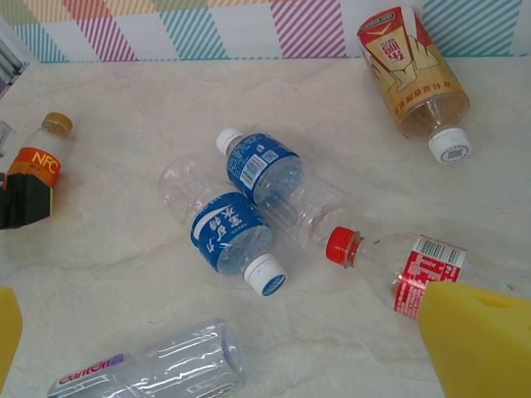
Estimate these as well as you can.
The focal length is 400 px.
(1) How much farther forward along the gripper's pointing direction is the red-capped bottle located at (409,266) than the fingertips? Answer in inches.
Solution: 5.8in
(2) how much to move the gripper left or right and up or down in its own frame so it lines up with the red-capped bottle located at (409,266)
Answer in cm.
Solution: 13.6cm right, then 12.1cm down
